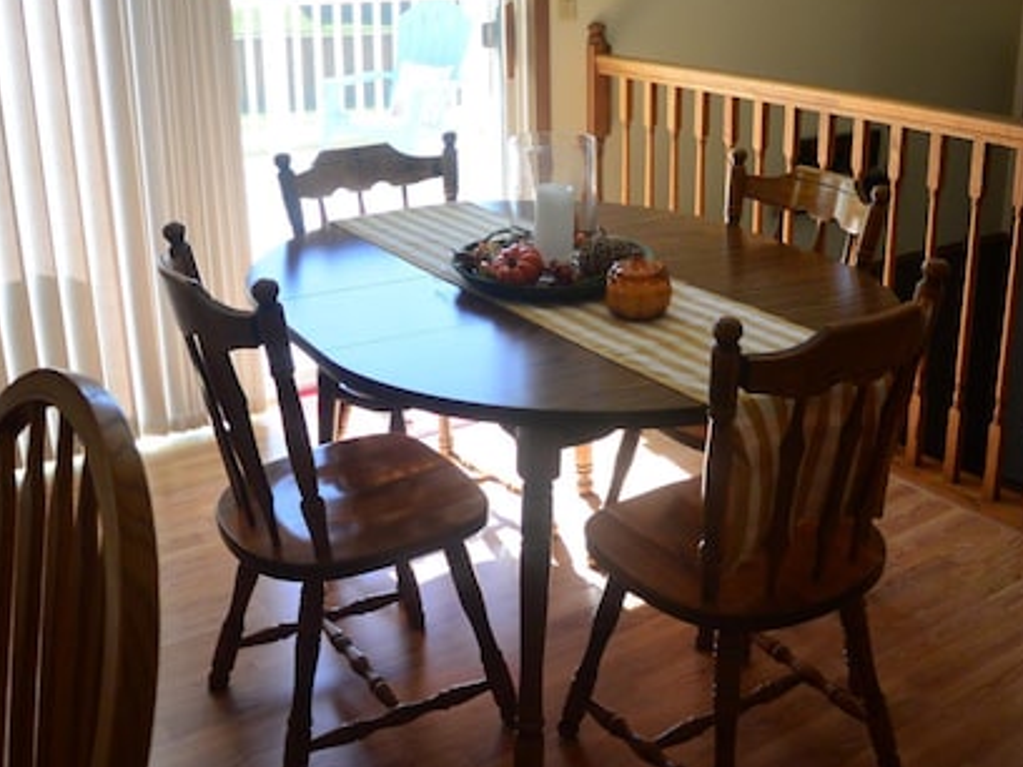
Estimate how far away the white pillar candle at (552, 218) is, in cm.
229.3
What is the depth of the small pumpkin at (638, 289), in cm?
212.5
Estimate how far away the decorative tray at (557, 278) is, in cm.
223.8
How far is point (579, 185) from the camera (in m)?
2.410
